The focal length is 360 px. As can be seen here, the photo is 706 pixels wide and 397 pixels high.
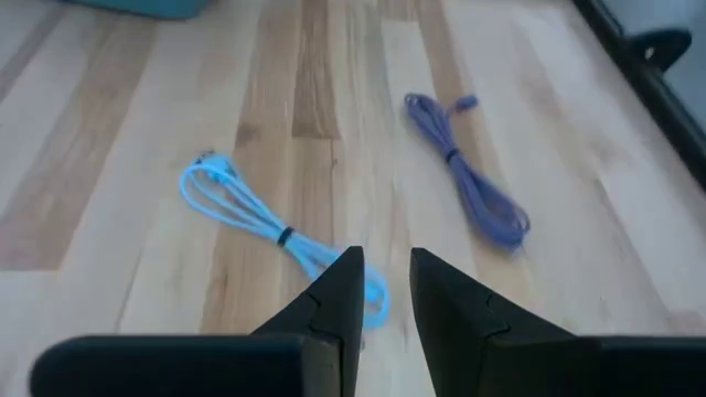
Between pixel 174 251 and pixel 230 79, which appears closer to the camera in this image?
pixel 174 251

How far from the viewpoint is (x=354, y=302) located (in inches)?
2.96

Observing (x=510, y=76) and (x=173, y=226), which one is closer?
(x=173, y=226)

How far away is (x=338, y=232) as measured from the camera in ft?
0.83

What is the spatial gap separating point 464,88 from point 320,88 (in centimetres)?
14.1

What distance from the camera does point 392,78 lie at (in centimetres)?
35.0

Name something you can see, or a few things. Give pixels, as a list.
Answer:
- light blue cable [274, 233]

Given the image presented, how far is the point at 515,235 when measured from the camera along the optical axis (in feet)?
0.83

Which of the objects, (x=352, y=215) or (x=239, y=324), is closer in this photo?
(x=239, y=324)

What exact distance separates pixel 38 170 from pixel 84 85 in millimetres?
89

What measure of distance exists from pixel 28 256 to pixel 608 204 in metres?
0.41

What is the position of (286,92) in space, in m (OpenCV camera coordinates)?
(-0.062, -0.097, 0.323)

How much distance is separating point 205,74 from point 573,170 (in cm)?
33.3

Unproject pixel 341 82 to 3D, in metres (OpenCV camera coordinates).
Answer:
(-0.013, -0.111, 0.338)

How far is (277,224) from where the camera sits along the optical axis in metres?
0.24

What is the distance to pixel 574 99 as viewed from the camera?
0.37 m

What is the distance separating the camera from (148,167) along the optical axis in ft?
0.86

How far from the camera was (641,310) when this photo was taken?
0.810 ft
